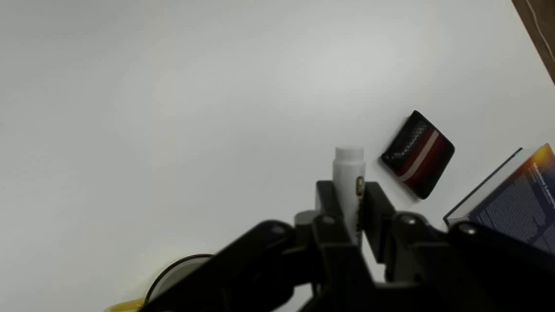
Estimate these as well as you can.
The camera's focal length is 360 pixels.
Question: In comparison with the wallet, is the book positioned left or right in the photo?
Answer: right

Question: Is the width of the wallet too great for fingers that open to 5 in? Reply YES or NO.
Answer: NO.

